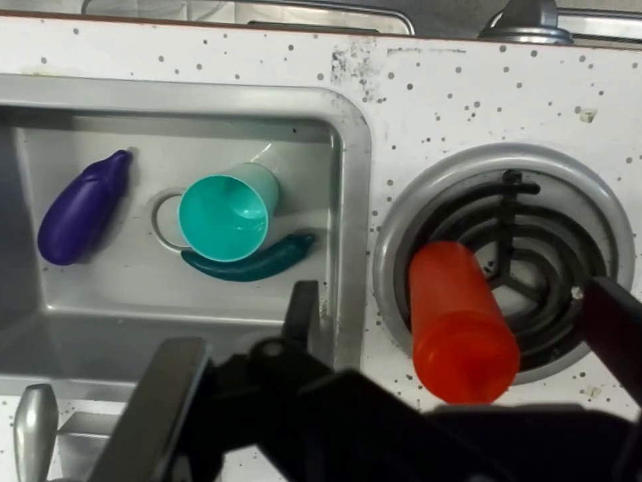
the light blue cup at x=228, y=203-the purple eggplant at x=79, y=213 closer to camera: light blue cup
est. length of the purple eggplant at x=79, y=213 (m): 0.081
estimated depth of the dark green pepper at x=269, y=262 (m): 0.324
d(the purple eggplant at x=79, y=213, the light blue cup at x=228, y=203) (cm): 11.6
